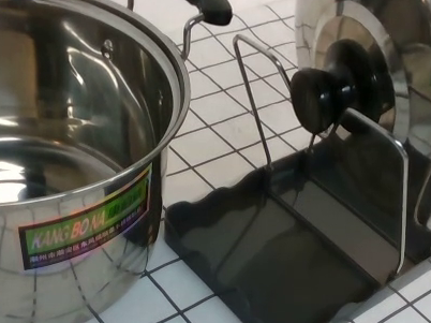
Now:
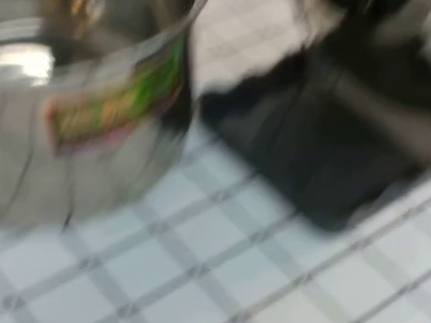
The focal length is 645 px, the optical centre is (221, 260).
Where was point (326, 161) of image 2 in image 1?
[281, 282]
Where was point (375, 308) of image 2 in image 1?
out of view
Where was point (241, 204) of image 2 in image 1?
out of view
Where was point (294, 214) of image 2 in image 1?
out of view
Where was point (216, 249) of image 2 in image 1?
out of view
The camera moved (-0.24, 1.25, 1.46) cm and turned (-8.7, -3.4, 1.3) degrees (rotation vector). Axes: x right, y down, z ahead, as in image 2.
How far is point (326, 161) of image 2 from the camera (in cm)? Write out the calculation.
In image 1: (281, 282)
Lens distortion: small
Corrected for the turn = (281, 282) rotated by (8.7, 3.4, -1.3) degrees = (320, 182)
Shift in y = 182 - 161 = 21 px
Pixels from centre = 182 - 260 = -78 px
Depth = (focal length * move down - pixels from centre * move ahead) / shift = (645 * 1.25 - (-78) * 1.46) / 21 = (806.25 - (-113.88)) / 21 = 920.13 / 21 = 43.8 cm
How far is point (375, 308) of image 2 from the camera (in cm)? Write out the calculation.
In image 1: out of view, so can't triangulate
Estimated depth ≈ 37.9 cm
